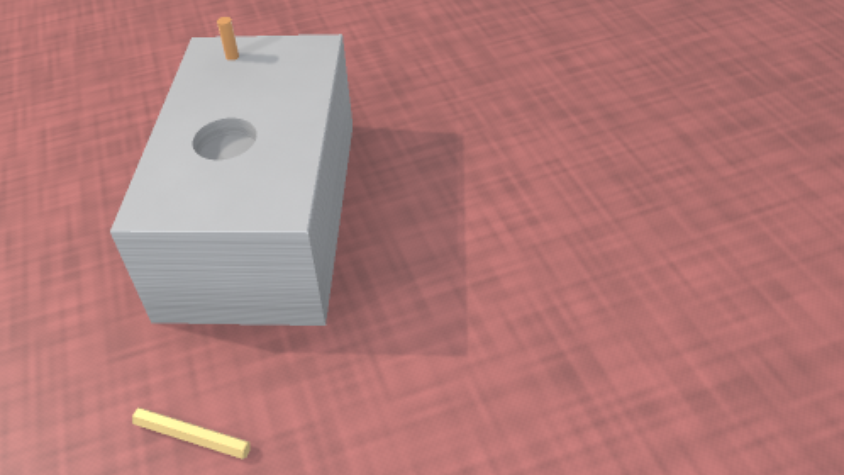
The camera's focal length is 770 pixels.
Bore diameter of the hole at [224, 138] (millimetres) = 28
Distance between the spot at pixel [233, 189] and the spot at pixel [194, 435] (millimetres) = 94
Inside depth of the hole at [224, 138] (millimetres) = 9
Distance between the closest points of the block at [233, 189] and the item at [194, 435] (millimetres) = 43
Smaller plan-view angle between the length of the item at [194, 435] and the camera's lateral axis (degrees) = 17
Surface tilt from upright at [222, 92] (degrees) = 90
